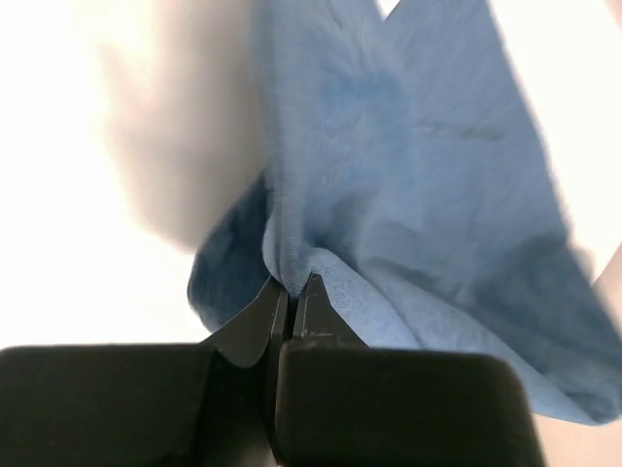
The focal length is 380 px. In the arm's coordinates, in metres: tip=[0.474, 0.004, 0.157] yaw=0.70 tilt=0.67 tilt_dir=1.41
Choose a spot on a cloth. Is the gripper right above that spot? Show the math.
Cloth: pixel (404, 189)
Spot straight below the gripper: (195, 179)
Gap right in the image ≈ 0.190 m
Gap up in the image ≈ -0.038 m
Image right, in the arm's axes = (cos(yaw), sin(yaw)) = (cos(0.70), sin(0.70)) = (0.765, 0.644)
Image up, in the arm's axes = (-sin(yaw), cos(yaw)) = (-0.644, 0.765)
Move = gap right · image right + gap up · image up = 0.190 · (0.765, 0.644) + (-0.038) · (-0.644, 0.765) = (0.170, 0.093) m
New position = tip + move = (0.474, 0.004) + (0.170, 0.093) = (0.644, 0.097) m
Length of the move = √(0.170² + 0.093²) = 0.194 m
Lined up (within 0.02 m)? 0.194 ≥ 0.02, so no
